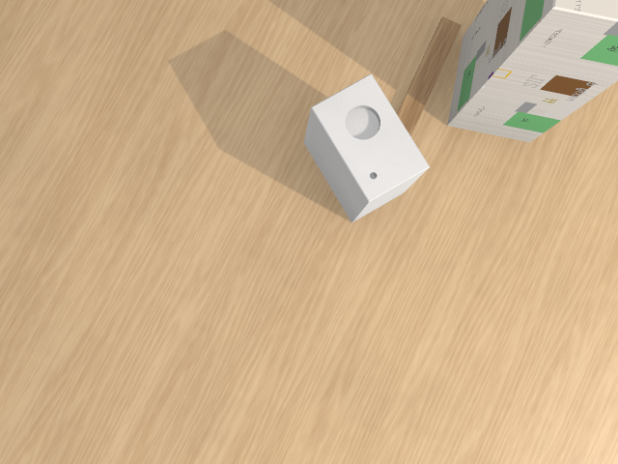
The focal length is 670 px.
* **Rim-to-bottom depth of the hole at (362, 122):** 0.5cm
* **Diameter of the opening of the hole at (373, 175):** 0.4cm
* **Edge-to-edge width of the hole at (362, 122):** 2.0cm
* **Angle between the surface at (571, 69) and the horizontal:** 90°
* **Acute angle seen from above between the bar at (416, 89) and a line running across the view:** 65°
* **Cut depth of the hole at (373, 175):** 0.6cm
